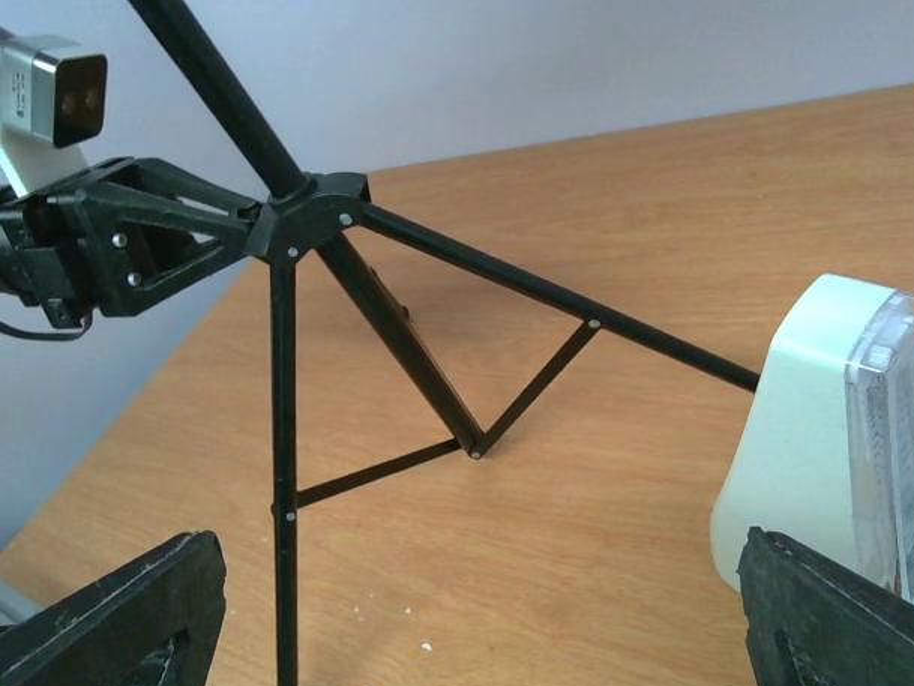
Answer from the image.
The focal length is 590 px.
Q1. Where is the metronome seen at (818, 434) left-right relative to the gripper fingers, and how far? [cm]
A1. Right: 11.6 centimeters

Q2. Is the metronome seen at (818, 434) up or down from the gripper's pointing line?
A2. Down

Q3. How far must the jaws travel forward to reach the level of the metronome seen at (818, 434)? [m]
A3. 0.099 meters

